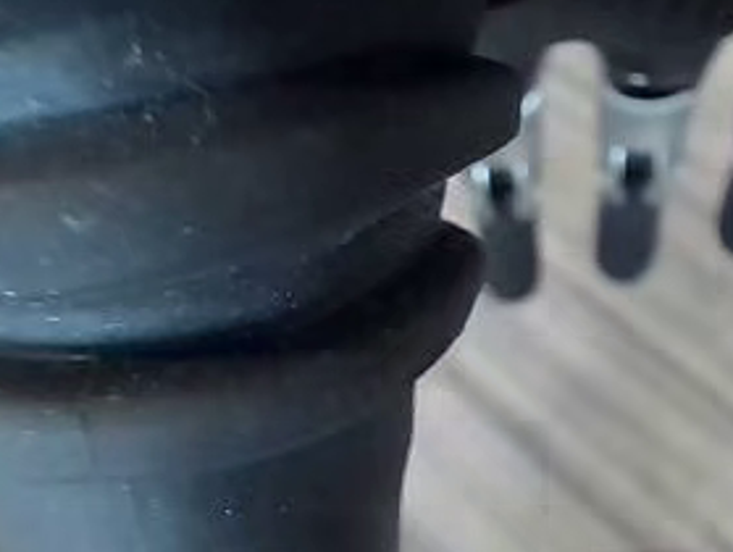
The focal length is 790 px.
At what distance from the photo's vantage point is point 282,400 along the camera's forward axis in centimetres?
5.9

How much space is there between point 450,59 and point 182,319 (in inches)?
1.06

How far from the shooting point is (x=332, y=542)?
0.224 ft

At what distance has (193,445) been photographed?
2.31 inches

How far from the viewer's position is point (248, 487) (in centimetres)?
6.3

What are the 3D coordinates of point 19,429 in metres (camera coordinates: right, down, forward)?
(-0.023, 0.010, 0.058)

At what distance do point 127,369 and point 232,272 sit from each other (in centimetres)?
1.0

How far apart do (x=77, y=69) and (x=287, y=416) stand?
2.6cm

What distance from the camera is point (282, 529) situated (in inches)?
2.57

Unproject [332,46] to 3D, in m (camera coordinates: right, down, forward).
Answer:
(-0.002, -0.015, 0.053)

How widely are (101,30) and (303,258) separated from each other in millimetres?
18

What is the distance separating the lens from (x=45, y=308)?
5.6 cm

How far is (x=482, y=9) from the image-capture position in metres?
0.062

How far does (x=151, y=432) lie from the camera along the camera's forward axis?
0.058 m

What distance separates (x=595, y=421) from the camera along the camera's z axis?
555mm

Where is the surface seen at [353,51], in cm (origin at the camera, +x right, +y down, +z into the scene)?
(-0.1, -1.5, 5.4)
